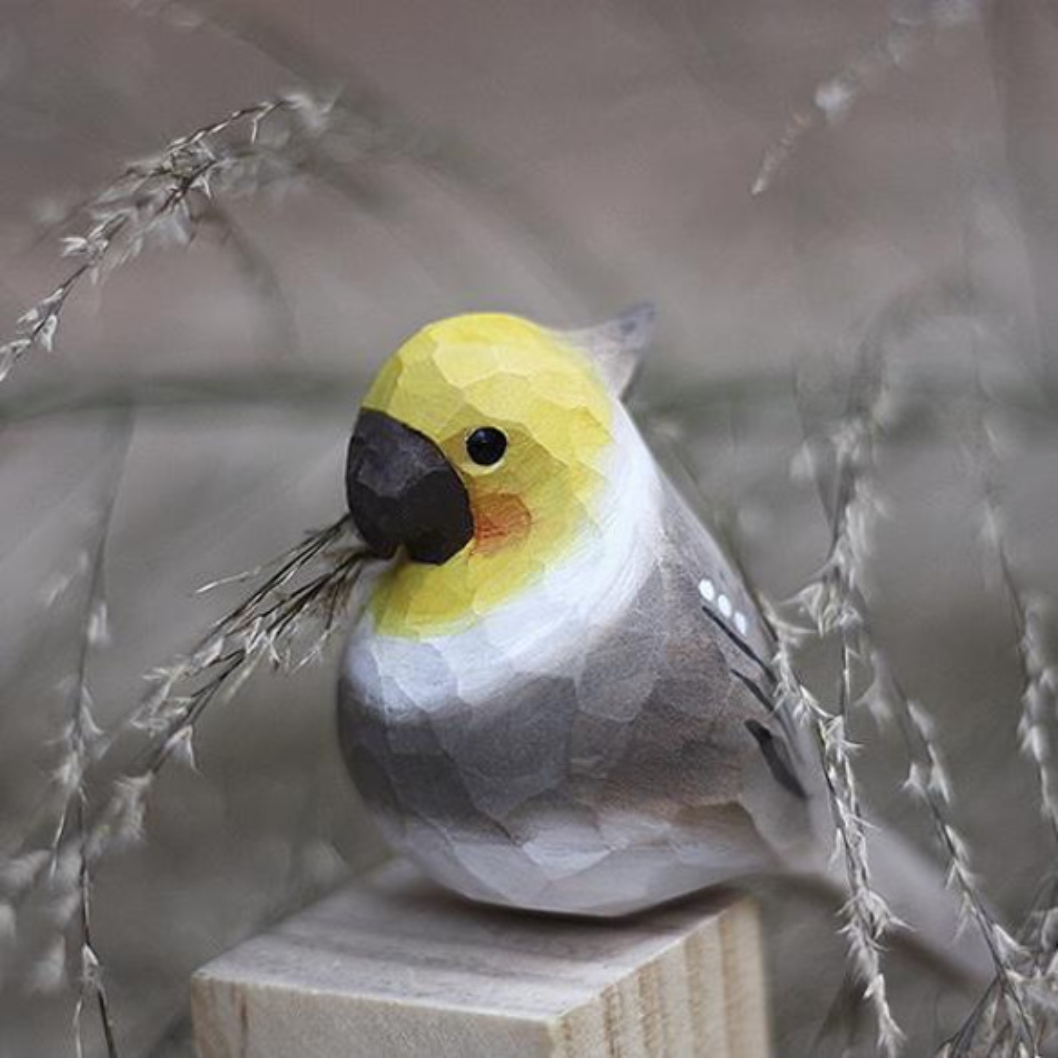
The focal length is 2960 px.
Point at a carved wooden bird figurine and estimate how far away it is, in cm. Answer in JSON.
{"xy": [563, 645], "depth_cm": 29.2}
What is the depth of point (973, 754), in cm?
41.8
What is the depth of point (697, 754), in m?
0.298
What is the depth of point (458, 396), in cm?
29.6
